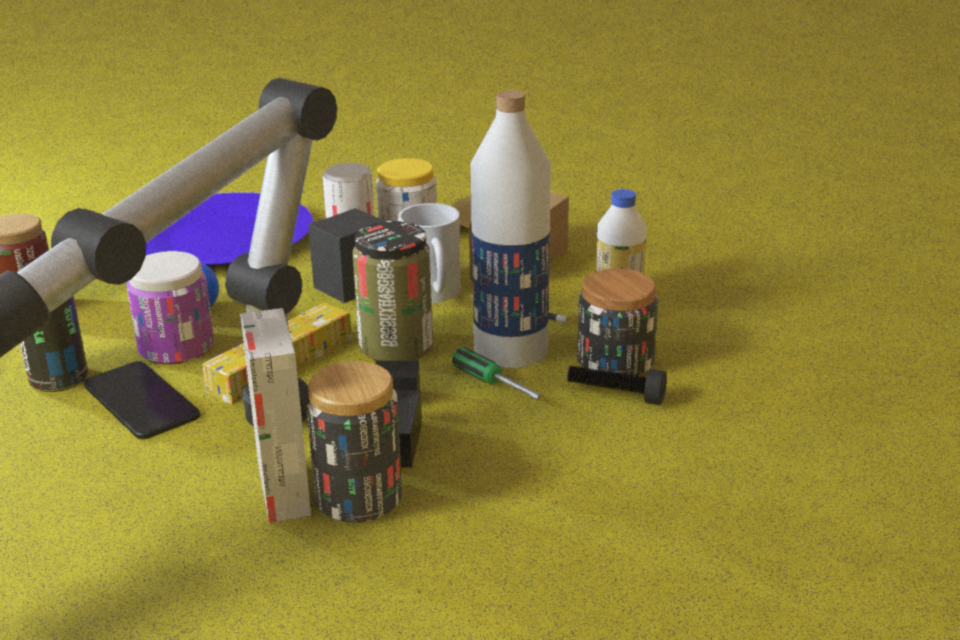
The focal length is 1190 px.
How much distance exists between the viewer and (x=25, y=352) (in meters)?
1.315

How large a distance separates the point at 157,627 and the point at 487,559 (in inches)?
11.40

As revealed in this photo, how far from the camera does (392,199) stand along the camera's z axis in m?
1.632

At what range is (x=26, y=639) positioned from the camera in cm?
98.4

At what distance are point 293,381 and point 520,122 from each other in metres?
0.398

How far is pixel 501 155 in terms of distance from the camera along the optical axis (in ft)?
4.147

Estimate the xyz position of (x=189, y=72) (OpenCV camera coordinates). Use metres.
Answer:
(-0.606, -0.516, 2.474)

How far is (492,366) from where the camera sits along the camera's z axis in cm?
132.6

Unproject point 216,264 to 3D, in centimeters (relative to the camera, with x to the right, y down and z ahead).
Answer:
(-36.3, -7.6, 163.2)

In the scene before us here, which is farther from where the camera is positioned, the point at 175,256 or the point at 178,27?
the point at 178,27

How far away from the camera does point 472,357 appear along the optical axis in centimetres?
134.4

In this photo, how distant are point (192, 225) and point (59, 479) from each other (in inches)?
24.92

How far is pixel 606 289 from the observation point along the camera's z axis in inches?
51.94

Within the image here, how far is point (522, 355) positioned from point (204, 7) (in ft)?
6.480

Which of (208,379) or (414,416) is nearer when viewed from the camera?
(414,416)

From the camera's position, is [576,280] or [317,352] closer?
[317,352]

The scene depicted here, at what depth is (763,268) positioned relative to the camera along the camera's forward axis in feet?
5.240
